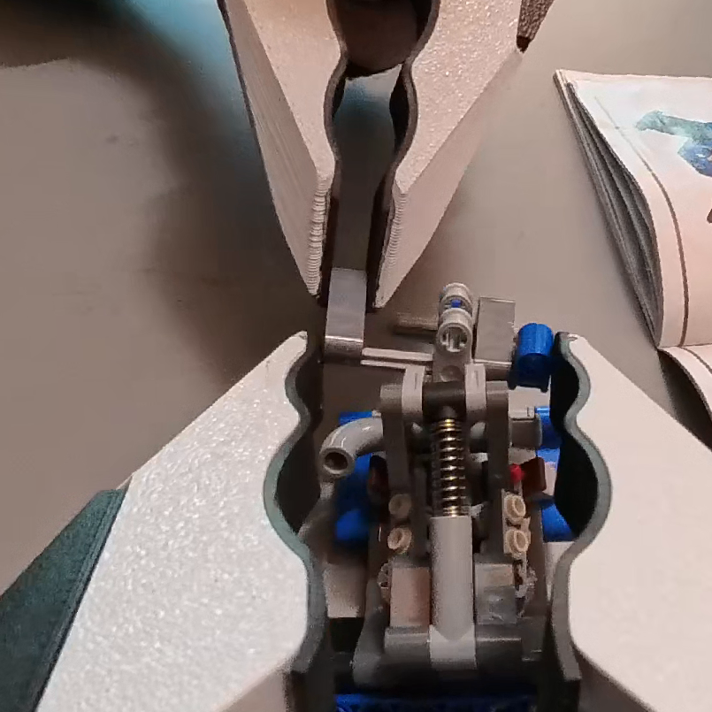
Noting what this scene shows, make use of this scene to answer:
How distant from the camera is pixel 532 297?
0.727 ft

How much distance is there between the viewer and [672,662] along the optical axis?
0.213 ft

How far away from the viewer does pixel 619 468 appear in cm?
9.1

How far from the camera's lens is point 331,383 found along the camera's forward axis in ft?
0.660

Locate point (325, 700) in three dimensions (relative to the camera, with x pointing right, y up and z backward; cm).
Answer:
(-0.3, -4.1, -8.1)

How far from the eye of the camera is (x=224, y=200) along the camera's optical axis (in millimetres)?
241

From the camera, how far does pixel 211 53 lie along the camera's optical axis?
285 mm

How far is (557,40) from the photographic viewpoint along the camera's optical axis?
0.304m

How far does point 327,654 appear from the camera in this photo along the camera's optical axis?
3.05 inches

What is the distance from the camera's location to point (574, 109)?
274 mm
